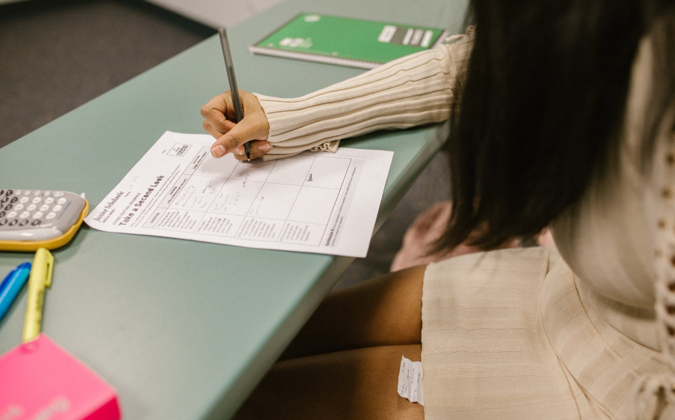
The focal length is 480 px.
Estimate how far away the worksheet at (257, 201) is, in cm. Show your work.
Opposite edges: (116, 183), (379, 209)
Actual size ≈ 28.6 cm
Size in pixels = √((379 − 116)² + (209 − 183)²) = 264 px
Depth = focal length × actual size / size in pixels = 480 × 28.6 / 264 = 52.0 cm
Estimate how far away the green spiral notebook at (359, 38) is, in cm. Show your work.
Opposite edges: (250, 50), (446, 31)
Actual size ≈ 33.9 cm
Size in pixels = √((446 − 250)² + (50 − 31)²) = 197 px
Depth = focal length × actual size / size in pixels = 480 × 33.9 / 197 = 82.6 cm
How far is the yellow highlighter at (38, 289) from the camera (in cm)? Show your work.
Opposite edges: (45, 248), (26, 342)
Actual size ≈ 8.2 cm
Size in pixels = √((45 − 26)² + (342 − 248)²) = 96 px
Depth = focal length × actual size / size in pixels = 480 × 8.2 / 96 = 41.0 cm
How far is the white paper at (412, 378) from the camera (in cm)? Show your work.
Opposite edges: (409, 359), (410, 402)
Actual size ≈ 4.9 cm
Size in pixels = √((410 − 409)² + (402 − 359)²) = 43 px
Depth = focal length × actual size / size in pixels = 480 × 4.9 / 43 = 54.7 cm
